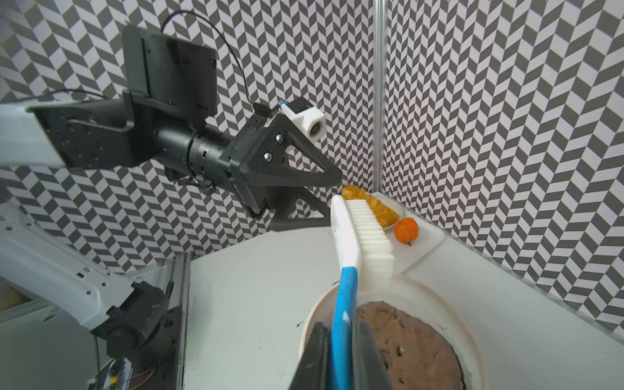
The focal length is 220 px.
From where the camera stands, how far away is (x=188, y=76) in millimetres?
189

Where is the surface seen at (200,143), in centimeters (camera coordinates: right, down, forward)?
(-12.2, -5.3, 21.0)

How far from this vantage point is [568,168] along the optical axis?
0.39 meters

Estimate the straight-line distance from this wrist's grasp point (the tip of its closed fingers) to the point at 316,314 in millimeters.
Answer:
235

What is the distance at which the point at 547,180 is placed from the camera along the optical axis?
41.8cm

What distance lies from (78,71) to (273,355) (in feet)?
2.07

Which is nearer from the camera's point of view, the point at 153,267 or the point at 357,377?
the point at 357,377

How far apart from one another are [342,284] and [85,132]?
266 millimetres

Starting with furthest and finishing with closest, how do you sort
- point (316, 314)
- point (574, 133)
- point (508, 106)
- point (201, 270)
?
point (201, 270)
point (508, 106)
point (574, 133)
point (316, 314)

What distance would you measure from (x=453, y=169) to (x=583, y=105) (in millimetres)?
250

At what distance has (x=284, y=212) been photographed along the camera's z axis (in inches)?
9.34

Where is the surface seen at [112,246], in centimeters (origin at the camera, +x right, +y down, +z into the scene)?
(-55.6, 10.5, 56.5)

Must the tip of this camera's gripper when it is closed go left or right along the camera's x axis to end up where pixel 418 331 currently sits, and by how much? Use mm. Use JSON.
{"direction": "right", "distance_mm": 120}

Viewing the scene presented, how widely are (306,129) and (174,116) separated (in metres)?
0.14

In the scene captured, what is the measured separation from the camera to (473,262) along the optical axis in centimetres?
53.4

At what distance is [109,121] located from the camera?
20.2cm

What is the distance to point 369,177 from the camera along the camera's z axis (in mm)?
882

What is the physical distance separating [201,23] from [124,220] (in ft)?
1.58

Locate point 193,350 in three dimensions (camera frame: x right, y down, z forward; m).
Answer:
(-0.257, 0.267, 0.420)

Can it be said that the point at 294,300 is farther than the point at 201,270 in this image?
No

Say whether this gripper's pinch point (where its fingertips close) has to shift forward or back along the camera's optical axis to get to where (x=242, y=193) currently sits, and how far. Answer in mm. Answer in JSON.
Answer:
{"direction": "forward", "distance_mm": 123}

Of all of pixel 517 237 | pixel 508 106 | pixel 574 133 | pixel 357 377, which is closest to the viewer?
pixel 357 377

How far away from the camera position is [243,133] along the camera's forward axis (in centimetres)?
20.3

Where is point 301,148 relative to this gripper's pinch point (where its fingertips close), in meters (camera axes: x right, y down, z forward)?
(-0.029, -0.101, 0.119)

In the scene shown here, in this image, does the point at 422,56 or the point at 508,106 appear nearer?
the point at 508,106

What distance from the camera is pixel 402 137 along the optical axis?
714 mm

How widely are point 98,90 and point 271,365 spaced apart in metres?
0.61
